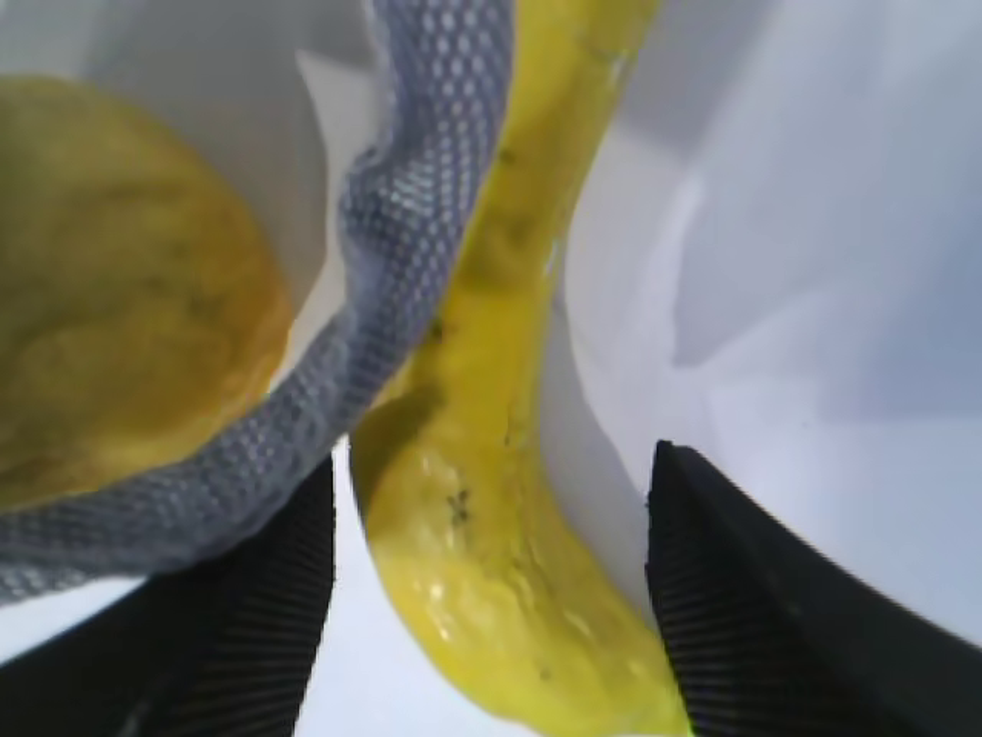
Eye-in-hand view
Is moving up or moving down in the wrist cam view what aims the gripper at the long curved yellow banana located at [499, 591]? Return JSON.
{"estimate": "down"}
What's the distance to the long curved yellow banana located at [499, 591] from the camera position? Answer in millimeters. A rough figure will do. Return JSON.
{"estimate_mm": 128}
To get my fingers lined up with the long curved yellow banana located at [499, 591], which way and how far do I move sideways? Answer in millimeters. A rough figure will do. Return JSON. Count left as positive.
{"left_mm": -2}
